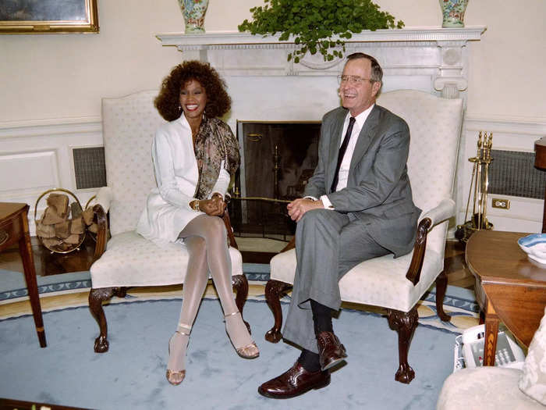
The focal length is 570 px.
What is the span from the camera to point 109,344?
2.82 m

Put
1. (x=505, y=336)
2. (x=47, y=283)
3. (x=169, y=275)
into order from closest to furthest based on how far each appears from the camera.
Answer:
(x=505, y=336), (x=169, y=275), (x=47, y=283)

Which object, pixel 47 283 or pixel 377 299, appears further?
pixel 47 283

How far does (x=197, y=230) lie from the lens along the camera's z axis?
271 centimetres

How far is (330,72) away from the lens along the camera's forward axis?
4.23m

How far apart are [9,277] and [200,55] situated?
6.84 feet

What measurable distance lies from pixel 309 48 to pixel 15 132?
2372 millimetres

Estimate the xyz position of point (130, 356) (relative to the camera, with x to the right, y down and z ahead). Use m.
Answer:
(-0.67, 0.71, 2.71)

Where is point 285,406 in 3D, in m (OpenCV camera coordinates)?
(0.05, 0.81, 2.31)

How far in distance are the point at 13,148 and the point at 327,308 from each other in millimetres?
3212

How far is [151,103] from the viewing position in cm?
322

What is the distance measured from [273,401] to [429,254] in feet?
3.37

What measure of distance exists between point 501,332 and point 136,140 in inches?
82.4

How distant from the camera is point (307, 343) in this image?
242 centimetres

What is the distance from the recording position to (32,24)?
4367mm

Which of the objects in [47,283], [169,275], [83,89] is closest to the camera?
[169,275]

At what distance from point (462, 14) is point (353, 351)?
8.01 feet

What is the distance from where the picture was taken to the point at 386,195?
2.61 metres

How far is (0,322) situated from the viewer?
10.0ft

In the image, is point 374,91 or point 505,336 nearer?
point 505,336

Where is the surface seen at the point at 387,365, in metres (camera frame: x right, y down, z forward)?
(0.52, 0.72, 2.60)

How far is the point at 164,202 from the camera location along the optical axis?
2.96m

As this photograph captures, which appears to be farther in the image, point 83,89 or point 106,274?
point 83,89
